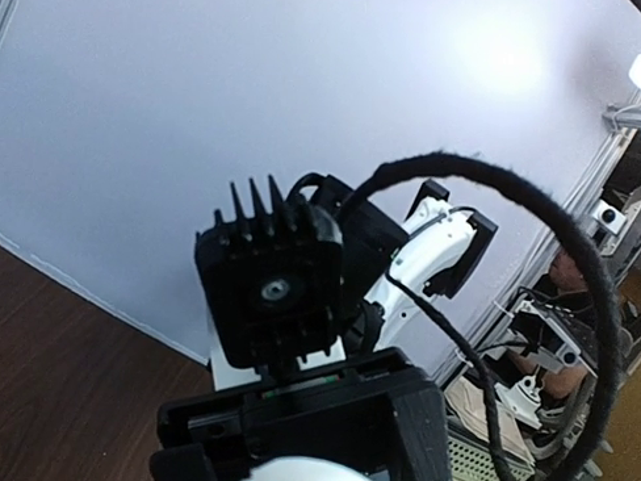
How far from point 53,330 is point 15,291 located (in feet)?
0.329

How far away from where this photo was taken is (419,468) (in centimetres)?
12.1

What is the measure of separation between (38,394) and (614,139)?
94.4 centimetres

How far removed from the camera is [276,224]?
0.347ft

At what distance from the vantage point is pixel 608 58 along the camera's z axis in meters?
0.606

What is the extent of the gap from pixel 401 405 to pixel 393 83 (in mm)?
579

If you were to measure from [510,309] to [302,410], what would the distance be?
2.162 ft

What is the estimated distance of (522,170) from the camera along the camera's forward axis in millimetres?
667

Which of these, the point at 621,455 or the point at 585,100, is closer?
the point at 585,100

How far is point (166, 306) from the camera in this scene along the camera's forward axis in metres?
0.735

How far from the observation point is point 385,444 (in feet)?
0.495

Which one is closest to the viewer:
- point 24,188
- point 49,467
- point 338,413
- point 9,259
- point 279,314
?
point 279,314

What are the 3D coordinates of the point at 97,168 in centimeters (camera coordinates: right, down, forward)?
(-36.7, -12.5, 66.7)

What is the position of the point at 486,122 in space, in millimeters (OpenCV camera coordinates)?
(260, -186, 647)

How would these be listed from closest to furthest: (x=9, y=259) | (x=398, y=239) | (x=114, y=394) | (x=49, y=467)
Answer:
(x=398, y=239)
(x=49, y=467)
(x=114, y=394)
(x=9, y=259)

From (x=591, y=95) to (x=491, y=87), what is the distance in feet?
0.619

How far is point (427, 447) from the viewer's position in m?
0.127

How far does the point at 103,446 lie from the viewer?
17.51 inches

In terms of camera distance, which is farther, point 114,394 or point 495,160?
point 495,160

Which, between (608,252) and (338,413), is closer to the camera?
(338,413)

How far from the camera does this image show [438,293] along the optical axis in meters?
0.477

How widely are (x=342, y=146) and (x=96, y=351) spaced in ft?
1.569

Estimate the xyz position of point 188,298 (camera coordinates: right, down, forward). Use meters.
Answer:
(-0.226, 0.099, 0.731)
